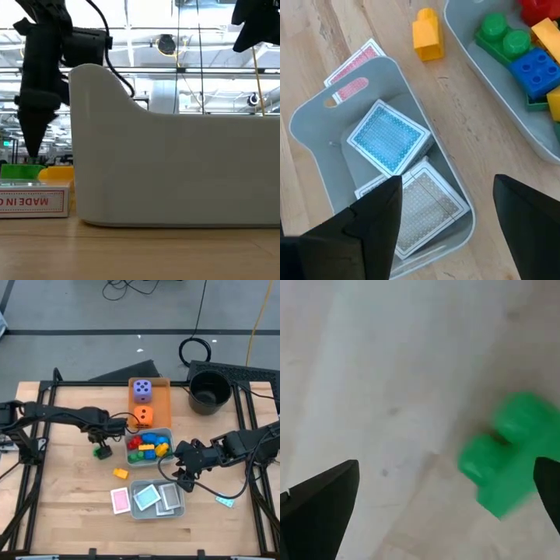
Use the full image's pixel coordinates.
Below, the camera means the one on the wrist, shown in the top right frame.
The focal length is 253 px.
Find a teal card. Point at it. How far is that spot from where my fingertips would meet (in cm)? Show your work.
Where the fingertips would meet: at (447, 185), depth ≈ 10.9 cm
Teal card: at (389, 138), depth ≈ 28.3 cm
Forward = object depth - fingertip depth = 28.3 - 10.9 = 17.4 cm
Right of the fingertips ≈ -4.8 cm
Down from the fingertips ≈ -2.2 cm
Total distance = √(forward² + right² + down²) = √(17.4² + (-4.8)² + (-2.2)²) = 18.2 cm
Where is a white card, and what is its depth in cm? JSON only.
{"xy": [425, 204], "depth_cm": 24.2}
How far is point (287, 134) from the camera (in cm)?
37.2
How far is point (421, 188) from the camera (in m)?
0.24
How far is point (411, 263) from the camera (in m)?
0.23
